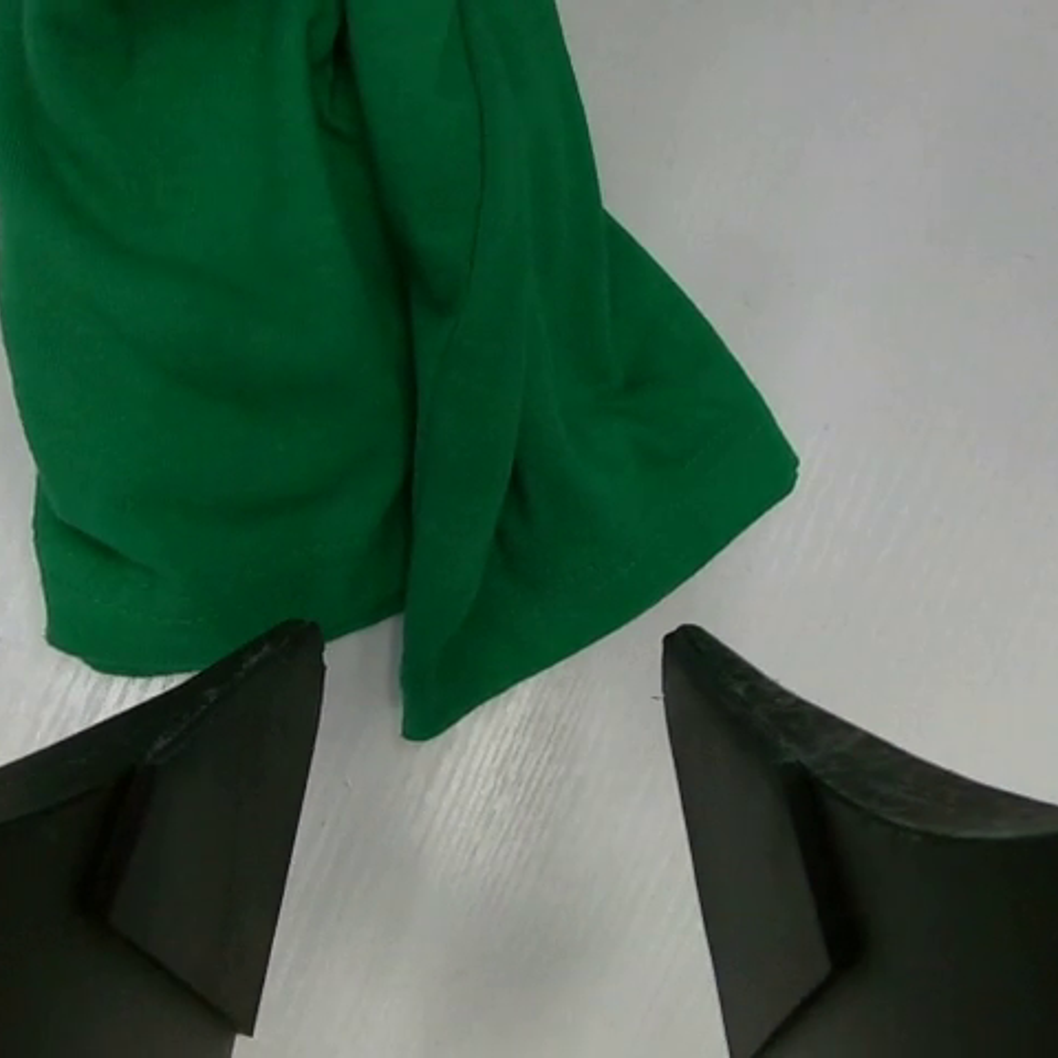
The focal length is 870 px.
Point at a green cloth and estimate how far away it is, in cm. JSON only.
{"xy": [353, 369], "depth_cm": 16.8}
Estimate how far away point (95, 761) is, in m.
0.086
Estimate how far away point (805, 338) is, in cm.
21.8
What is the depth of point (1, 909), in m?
0.060
